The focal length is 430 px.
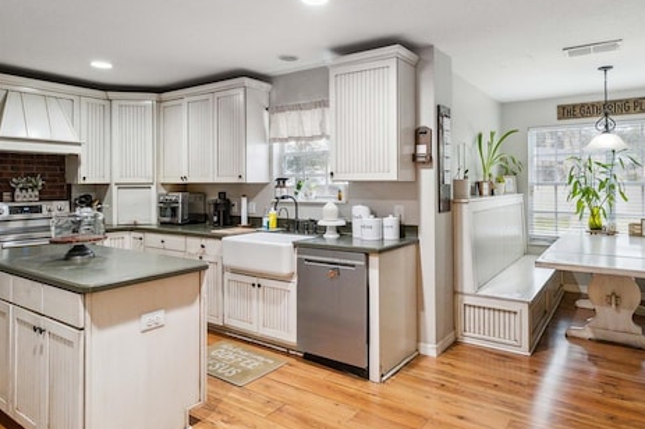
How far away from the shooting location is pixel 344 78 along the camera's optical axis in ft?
11.4

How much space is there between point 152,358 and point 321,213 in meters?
2.18

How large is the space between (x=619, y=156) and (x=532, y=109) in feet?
3.81

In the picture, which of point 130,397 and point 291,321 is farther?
point 291,321

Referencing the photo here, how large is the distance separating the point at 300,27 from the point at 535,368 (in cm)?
304

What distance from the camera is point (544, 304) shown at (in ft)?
13.3

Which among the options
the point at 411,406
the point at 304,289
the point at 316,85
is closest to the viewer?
the point at 411,406

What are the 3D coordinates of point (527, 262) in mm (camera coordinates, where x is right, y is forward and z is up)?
(2452, 4991, -573)

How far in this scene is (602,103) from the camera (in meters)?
4.87

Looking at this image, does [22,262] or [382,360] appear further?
[382,360]

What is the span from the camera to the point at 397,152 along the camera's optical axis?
3242 millimetres

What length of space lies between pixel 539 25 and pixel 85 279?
125 inches

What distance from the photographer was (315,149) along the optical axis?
427cm

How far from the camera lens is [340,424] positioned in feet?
8.28

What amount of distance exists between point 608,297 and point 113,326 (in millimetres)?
3834

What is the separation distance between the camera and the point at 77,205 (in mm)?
5000

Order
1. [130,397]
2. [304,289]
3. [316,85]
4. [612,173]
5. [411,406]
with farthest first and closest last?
[612,173]
[316,85]
[304,289]
[411,406]
[130,397]

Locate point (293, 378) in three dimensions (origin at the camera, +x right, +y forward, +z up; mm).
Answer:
(-200, 3146, -1173)

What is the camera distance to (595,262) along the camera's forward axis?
3125mm

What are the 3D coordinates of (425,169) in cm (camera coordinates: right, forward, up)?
(84, 343, 37)

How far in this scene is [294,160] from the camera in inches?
176

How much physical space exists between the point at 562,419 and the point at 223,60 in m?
3.77
